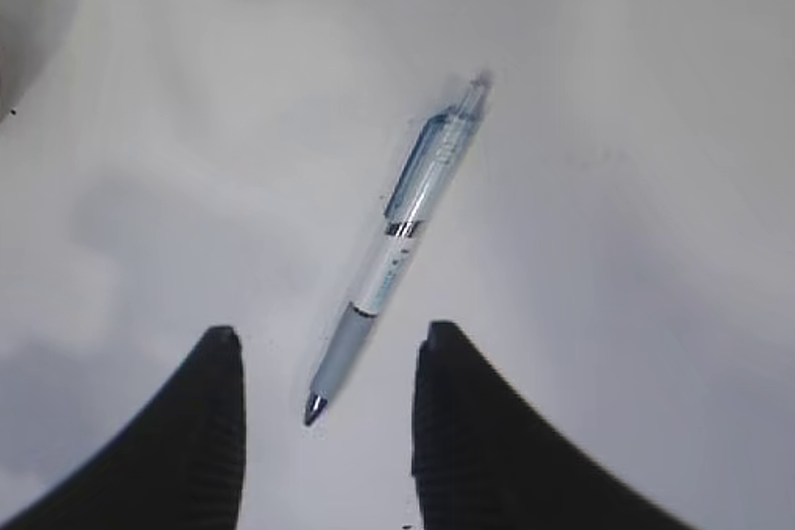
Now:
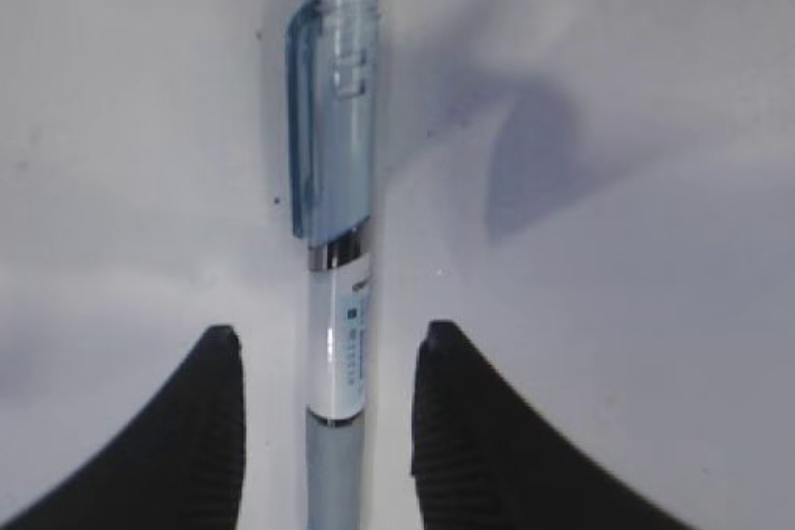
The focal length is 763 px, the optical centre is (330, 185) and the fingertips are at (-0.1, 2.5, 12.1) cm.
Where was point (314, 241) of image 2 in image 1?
[392, 221]
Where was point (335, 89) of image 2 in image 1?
[435, 156]
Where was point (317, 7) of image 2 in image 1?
[444, 118]
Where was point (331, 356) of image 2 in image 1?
[374, 278]
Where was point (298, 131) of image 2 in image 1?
[408, 169]
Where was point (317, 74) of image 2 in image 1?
[430, 146]
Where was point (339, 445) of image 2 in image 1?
[358, 325]
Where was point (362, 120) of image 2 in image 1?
[441, 176]
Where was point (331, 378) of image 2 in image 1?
[369, 289]
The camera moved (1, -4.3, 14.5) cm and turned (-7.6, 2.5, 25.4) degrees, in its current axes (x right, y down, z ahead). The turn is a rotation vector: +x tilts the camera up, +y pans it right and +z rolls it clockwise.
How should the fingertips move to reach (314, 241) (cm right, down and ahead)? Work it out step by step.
In image 1: (392, 221)
Lens distortion: small
Without the rotation = (392, 221) rotated by (7.6, -2.5, -25.4) degrees = (347, 100)
Shift in y = 100 - 241 = -141 px
Pixels from centre = 100 - 185 = -85 px
Depth = (focal length * move down - pixels from centre * move ahead) / shift = (763 * (-4.3) - (-85) * 14.5) / (-141) = (-3280.9 - (-1232.5)) / (-141) = -2048.4 / (-141) = 14.5 cm
Right of the camera = (x - centre x) * depth / focal length = (314 - 330) * 14.5 / 763 = -0.3 cm
Down from the camera = (y - centre y) * depth / focal length = (241 - 185) * 14.5 / 763 = 1.1 cm
From the fingertips = (right, down, depth) - fingertips = (-0.3, 1.1, 14.5) - (-0.1, 2.5, 12.1) = (-0.2, -1.4, 2.4) cm
Between the fingers? no
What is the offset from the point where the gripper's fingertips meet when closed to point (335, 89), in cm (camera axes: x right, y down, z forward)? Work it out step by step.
In image 1: (435, 156)
Lens distortion: small
Without the rotation = (435, 156) rotated by (7.6, -2.5, -25.4) degrees = (359, 21)
Shift in y = 21 - 89 = -68 px
Pixels from centre = 21 - 185 = -164 px
Depth = (focal length * move down - pixels from centre * move ahead) / shift = (763 * (-4.3) - (-164) * 14.5) / (-68) = (-3280.9 - (-2378)) / (-68) = -902.9 / (-68) = 13.3 cm
Right of the camera = (x - centre x) * depth / focal length = (335 - 330) * 13.3 / 763 = 0.1 cm
Down from the camera = (y - centre y) * depth / focal length = (89 - 185) * 13.3 / 763 = -1.7 cm
From the fingertips = (right, down, depth) - fingertips = (0.1, -1.7, 13.3) - (-0.1, 2.5, 12.1) = (0.2, -4.2, 1.2) cm
Between the fingers? no
